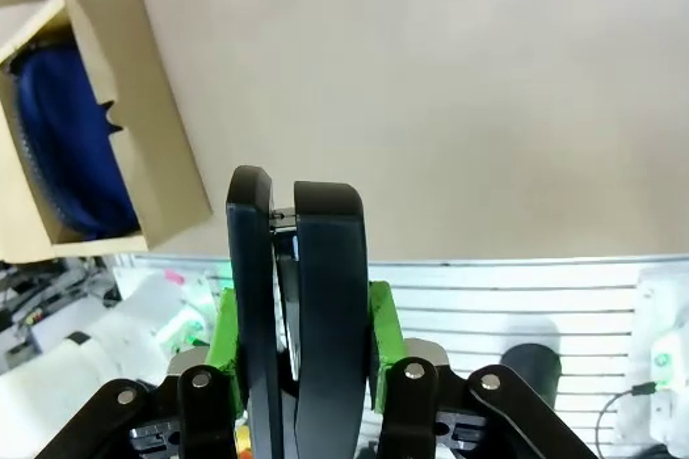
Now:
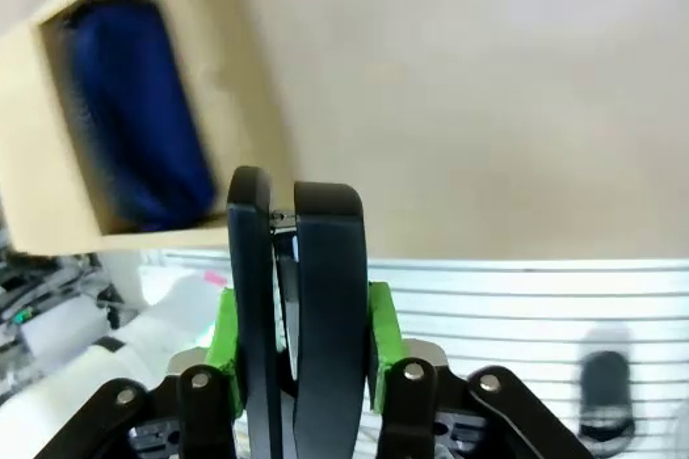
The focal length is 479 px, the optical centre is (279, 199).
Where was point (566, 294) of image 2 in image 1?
[486, 289]
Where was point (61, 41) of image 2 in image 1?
[9, 83]
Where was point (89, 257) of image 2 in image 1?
[95, 259]
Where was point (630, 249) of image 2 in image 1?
[502, 251]
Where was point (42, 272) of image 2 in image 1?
[50, 275]
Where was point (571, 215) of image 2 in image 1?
[437, 220]
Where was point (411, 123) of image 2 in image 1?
[286, 141]
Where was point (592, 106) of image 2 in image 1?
[445, 116]
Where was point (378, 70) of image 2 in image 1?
[256, 95]
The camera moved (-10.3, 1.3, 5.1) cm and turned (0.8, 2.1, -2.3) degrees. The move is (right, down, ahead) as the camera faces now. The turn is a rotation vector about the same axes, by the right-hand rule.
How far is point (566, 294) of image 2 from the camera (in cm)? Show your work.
Match in image 1: (486, 289)
Lens distortion: too large to triangulate
Estimated depth ~ 44.6 cm
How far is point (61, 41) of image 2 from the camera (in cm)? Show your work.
Match in image 1: (9, 83)
Lens distortion: too large to triangulate
Estimated depth ~ 41.3 cm
